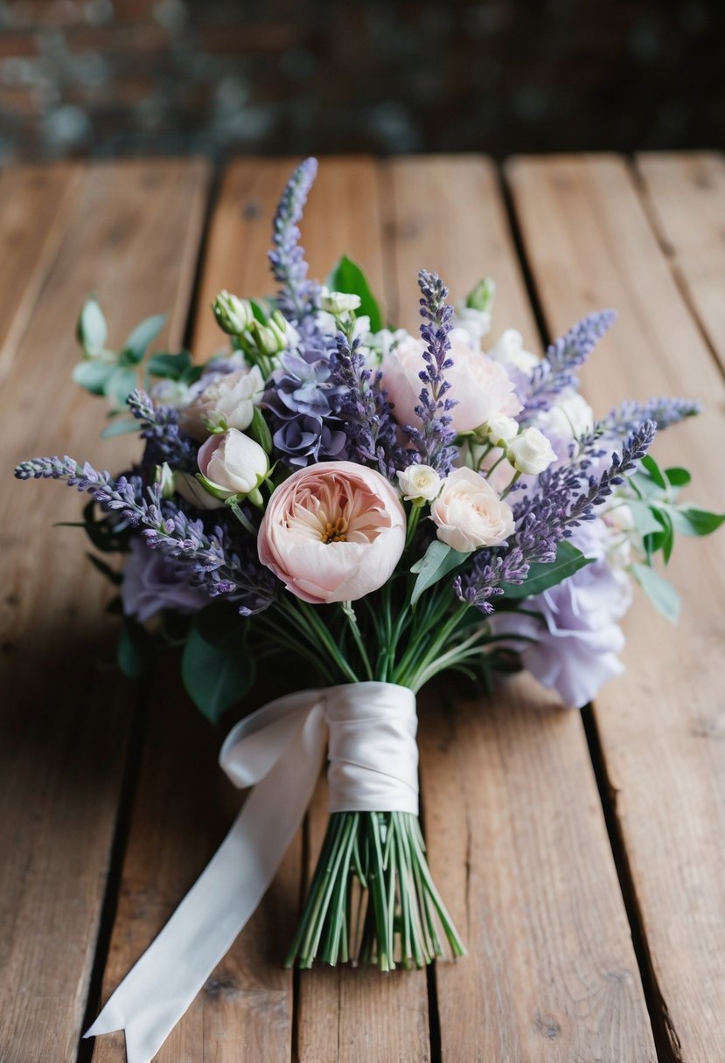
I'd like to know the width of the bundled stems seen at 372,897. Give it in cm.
~7.5 cm.
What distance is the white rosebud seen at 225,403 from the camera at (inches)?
~28.9 in.
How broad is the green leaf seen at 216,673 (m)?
~0.038 m.
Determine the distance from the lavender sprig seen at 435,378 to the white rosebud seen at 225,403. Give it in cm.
~10.8 cm.
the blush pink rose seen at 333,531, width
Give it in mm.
~69 mm.
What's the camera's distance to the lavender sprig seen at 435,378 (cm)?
~69.8 cm.
